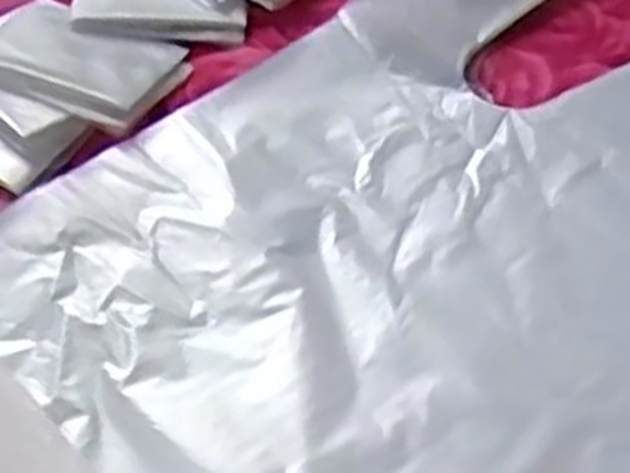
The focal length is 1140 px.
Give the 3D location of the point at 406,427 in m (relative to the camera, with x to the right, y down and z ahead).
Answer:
(0.033, 0.068, 0.414)

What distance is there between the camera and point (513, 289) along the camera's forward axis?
1.471 ft

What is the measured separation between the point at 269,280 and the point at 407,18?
148mm

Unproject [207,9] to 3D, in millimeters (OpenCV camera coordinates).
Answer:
(-51, -108, 535)

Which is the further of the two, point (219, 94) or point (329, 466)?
point (219, 94)

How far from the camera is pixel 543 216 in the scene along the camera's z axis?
18.33 inches

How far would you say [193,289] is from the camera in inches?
17.62

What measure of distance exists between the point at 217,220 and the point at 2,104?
114 mm

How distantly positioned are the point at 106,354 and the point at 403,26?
0.203 m

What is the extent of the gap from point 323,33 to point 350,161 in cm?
7.2

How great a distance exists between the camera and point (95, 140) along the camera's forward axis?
489 mm

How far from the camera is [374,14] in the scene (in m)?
0.524

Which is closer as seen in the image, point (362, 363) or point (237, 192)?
point (362, 363)

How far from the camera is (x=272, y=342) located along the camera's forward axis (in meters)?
0.433

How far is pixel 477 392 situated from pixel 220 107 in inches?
6.70

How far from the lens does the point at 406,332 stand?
0.436 m

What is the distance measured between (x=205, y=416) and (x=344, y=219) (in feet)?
0.339

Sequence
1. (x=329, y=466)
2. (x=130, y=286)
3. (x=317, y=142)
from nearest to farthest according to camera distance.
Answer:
1. (x=329, y=466)
2. (x=130, y=286)
3. (x=317, y=142)

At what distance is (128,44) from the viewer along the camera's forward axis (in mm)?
520

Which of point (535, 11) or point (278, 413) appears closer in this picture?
point (278, 413)

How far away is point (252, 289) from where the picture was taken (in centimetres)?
44.7

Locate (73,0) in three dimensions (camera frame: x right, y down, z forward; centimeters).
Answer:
(-11.7, -11.4, 54.1)

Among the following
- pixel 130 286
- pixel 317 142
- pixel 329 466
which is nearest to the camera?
pixel 329 466
